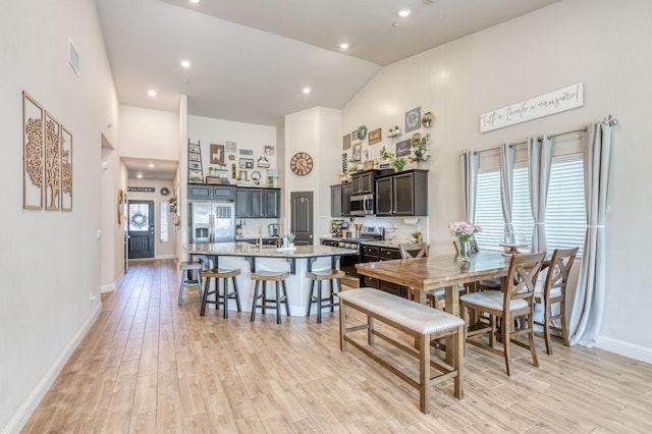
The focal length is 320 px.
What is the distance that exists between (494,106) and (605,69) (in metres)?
1.21

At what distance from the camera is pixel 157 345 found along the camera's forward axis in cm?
349

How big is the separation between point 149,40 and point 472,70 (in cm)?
504

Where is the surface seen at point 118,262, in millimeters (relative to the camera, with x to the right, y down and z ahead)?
(-4549, 995, 7070)

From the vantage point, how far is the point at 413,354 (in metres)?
2.73

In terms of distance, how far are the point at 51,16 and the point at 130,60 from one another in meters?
3.15

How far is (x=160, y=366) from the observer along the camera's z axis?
3.00 m

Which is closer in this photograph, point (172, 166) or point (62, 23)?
point (62, 23)

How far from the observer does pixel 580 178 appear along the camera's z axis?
142 inches

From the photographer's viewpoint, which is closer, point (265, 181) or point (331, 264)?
point (331, 264)

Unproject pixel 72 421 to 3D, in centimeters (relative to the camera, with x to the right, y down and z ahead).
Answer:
(-172, 138, 218)

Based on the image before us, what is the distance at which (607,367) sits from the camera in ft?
9.63

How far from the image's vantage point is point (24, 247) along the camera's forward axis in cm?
223

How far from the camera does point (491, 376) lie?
2.77 m

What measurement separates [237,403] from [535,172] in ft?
13.1

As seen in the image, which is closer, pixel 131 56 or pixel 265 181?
pixel 131 56

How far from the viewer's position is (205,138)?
7.93 m

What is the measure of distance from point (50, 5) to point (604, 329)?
6.08m

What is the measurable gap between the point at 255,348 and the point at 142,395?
1.12 meters

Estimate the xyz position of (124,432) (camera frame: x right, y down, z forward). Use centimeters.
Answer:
(-129, 138, 206)

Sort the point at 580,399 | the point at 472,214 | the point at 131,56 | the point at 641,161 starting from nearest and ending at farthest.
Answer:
the point at 580,399
the point at 641,161
the point at 472,214
the point at 131,56

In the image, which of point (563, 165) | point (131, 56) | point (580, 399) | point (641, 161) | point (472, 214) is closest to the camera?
point (580, 399)

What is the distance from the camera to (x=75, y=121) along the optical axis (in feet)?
11.7
